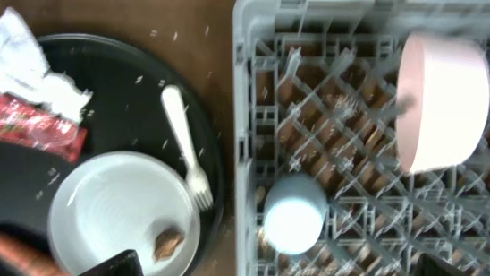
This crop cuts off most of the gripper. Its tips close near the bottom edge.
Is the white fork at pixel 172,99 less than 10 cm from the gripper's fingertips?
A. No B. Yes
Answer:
A
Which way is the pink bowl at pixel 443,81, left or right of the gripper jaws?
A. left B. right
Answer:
B
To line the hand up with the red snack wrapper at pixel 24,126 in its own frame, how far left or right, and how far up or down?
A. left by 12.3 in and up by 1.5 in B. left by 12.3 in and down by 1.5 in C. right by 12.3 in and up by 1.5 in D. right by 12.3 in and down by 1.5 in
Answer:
B
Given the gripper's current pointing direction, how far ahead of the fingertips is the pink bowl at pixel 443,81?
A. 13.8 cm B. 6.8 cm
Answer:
A
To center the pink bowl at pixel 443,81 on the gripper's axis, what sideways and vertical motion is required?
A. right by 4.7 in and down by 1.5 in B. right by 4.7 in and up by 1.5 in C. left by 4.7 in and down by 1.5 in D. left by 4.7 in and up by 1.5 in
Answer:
B
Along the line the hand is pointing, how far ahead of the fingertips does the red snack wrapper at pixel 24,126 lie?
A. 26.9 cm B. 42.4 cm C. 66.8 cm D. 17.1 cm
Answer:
A
